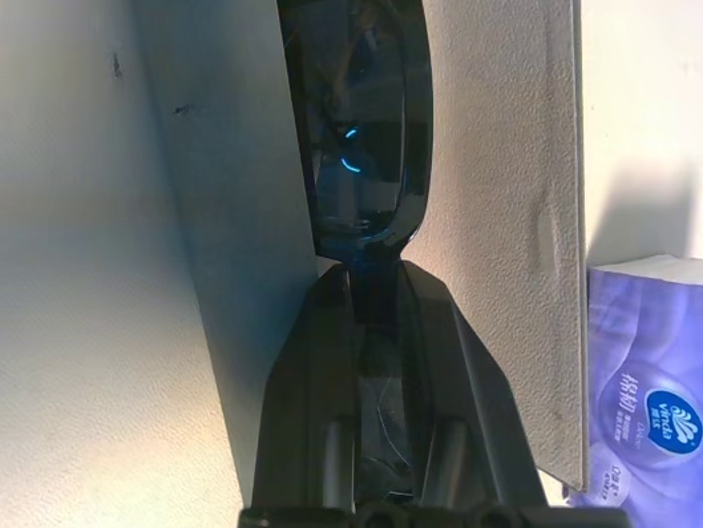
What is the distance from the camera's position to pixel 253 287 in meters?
0.123

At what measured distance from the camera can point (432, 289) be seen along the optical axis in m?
0.112

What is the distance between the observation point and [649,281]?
0.751 ft

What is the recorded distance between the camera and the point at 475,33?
147 mm

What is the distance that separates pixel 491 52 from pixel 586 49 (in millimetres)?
112

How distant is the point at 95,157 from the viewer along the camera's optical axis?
4.64 inches

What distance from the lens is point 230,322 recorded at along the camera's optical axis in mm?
127

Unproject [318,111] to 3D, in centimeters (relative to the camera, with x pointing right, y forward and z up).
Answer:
(-0.7, 11.6, 3.4)

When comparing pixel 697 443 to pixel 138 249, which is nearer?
pixel 138 249

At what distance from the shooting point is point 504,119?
0.146 m

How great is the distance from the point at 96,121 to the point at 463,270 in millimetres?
117

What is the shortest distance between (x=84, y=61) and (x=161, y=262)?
0.163 ft

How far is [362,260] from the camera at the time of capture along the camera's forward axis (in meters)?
0.122

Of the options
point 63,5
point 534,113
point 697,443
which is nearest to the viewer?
point 63,5

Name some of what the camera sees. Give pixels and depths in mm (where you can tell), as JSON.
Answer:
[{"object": "open grey glasses case", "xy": [217, 197]}, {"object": "black sunglasses", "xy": [358, 131], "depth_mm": 116}]

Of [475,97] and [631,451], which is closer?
[475,97]

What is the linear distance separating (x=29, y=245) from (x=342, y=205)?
0.230 feet

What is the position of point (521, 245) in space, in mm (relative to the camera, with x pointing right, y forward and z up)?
(48, 152, 5)
